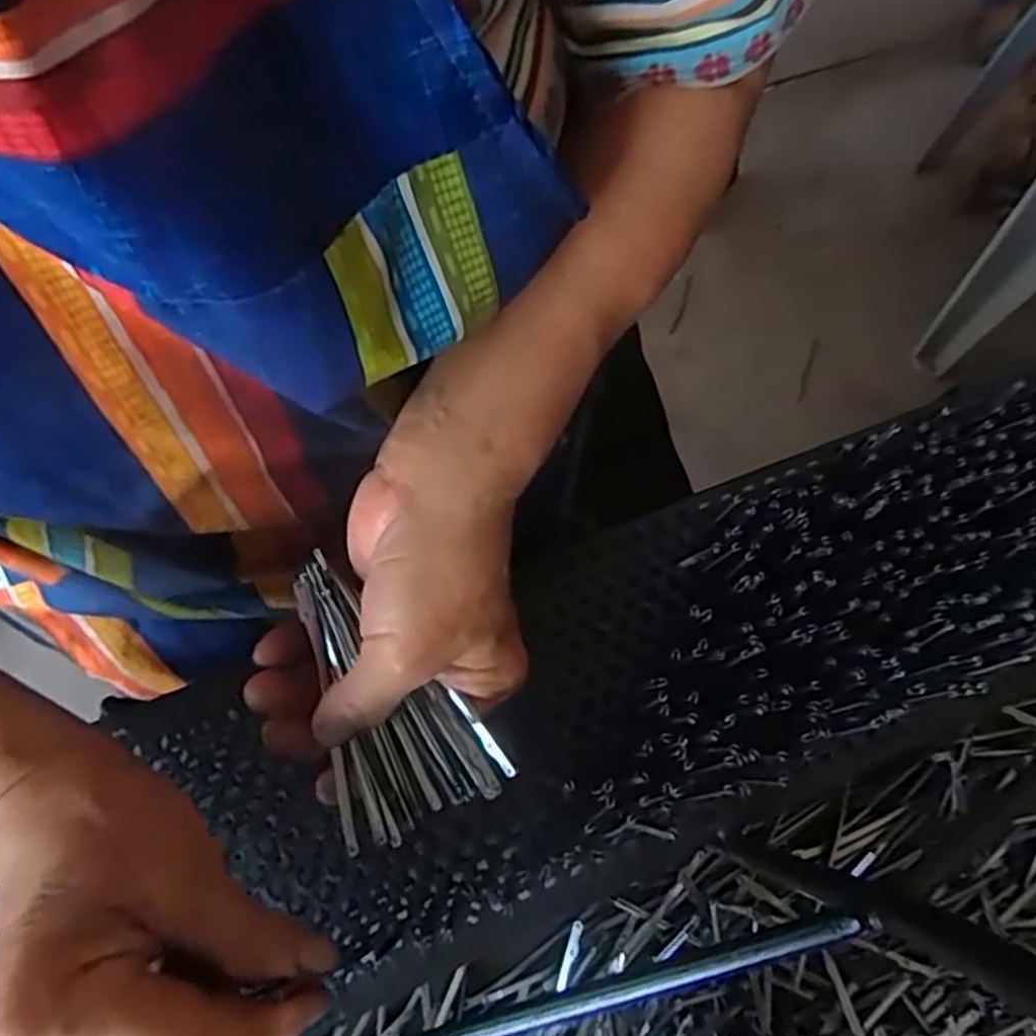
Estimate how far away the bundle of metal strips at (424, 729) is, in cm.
29.4
